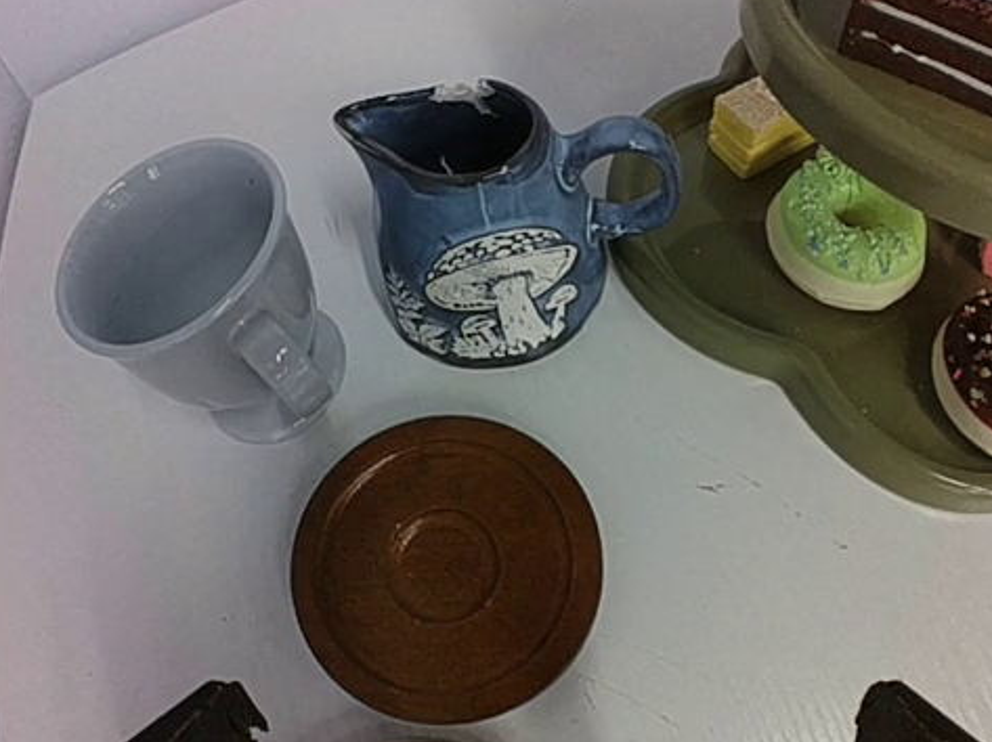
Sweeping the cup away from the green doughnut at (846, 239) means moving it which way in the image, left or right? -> left
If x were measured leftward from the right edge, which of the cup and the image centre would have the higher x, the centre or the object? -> the object
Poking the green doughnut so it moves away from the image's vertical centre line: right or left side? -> left
